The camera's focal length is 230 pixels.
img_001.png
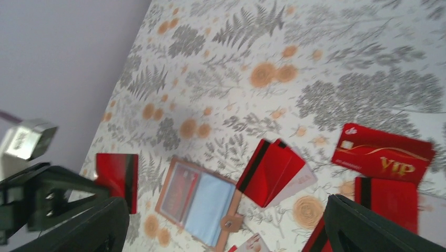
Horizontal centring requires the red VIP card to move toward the left.
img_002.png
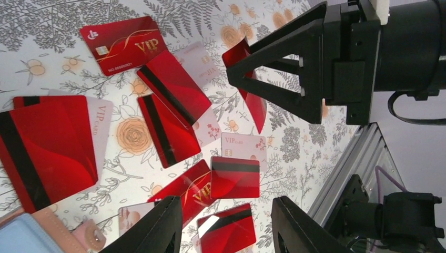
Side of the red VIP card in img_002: left.
